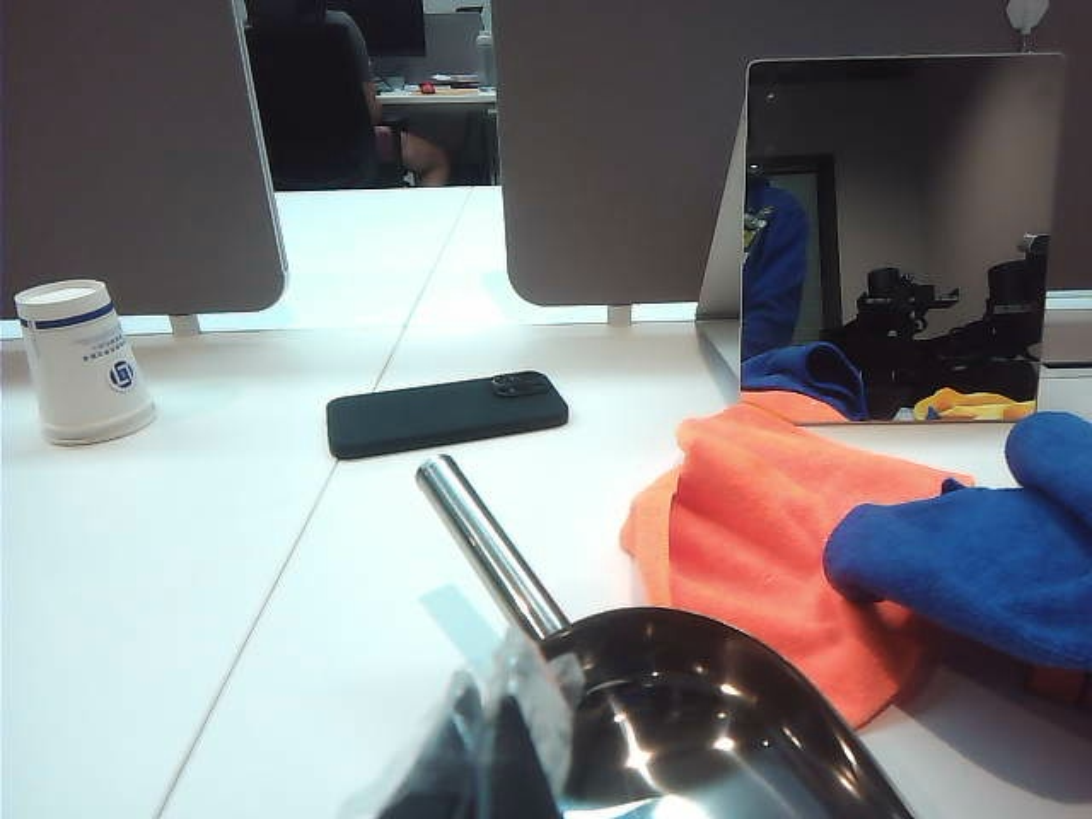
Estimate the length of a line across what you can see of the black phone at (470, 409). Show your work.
True size ≈ 16.0 cm
Opposite edges: (328, 430), (560, 397)
Size in the image = sqrt((560 - 328)^2 + (430 - 397)^2) = 234 px
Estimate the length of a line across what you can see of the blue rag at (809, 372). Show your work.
True size ≈ 7.7 cm
Opposite edges: (753, 357), (863, 387)
Size in the image = sqrt((863 - 753)^2 + (387 - 357)^2) = 114 px
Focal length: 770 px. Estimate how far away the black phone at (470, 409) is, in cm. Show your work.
Distance = focal length * true size / size in the image = 770 * 16.0 / 234 = 52.6 cm
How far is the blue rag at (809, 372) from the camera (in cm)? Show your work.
Distance = focal length * true size / size in the image = 770 * 7.7 / 114 = 52.0 cm
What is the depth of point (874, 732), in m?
0.295
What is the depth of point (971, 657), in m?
0.327
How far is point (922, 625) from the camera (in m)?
0.326
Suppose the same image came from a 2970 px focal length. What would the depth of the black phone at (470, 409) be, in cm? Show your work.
Distance = focal length * true size / size in the image = 2970 * 16.0 / 234 = 203.1 cm
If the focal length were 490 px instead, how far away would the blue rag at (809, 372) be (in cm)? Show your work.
Distance = focal length * true size / size in the image = 490 * 7.7 / 114 = 33.1 cm
